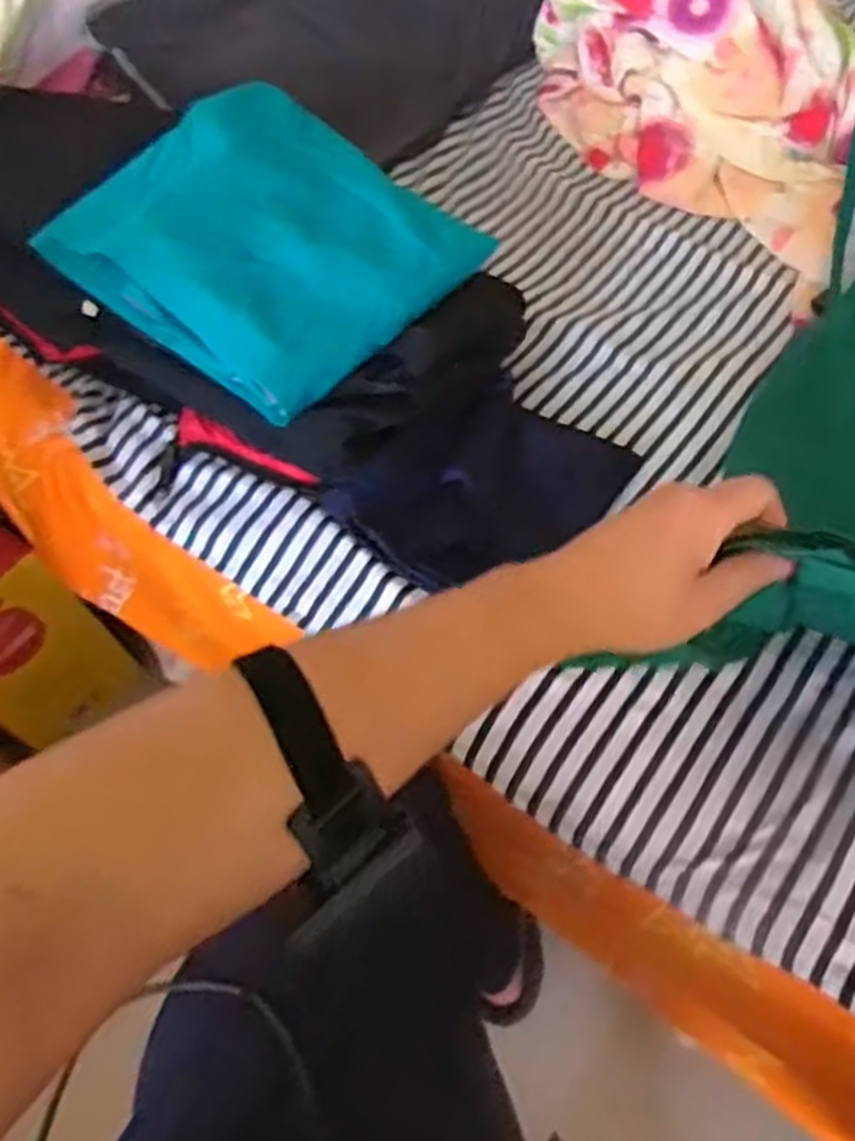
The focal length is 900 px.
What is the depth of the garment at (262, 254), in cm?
73.8
